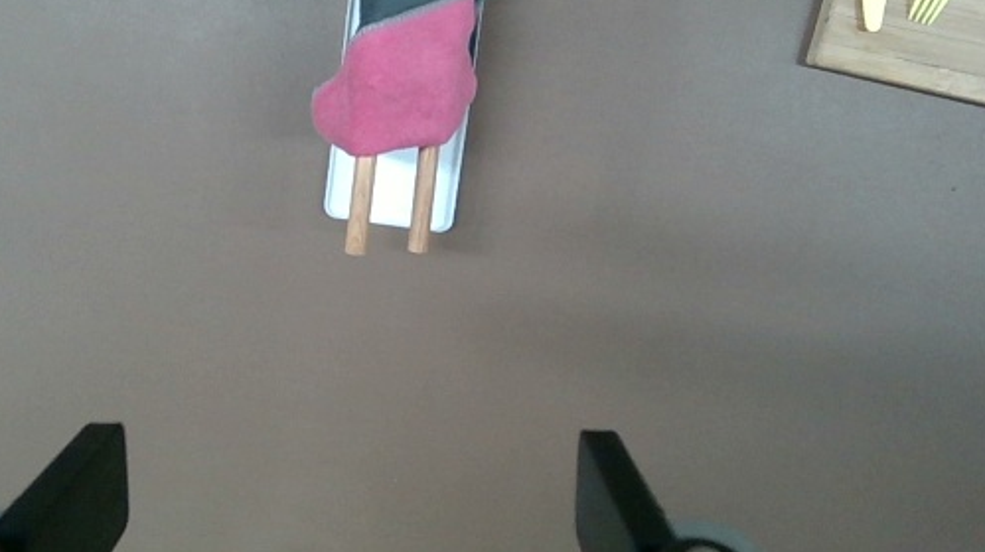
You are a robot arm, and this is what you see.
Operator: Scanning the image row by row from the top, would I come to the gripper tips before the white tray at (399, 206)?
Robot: no
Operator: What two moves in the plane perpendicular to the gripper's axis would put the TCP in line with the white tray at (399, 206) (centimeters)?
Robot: right: 0.7 centimeters, up: 0.9 centimeters
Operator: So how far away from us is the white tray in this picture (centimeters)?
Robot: 58.1 centimeters
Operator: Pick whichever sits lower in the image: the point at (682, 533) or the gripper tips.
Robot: the point at (682, 533)
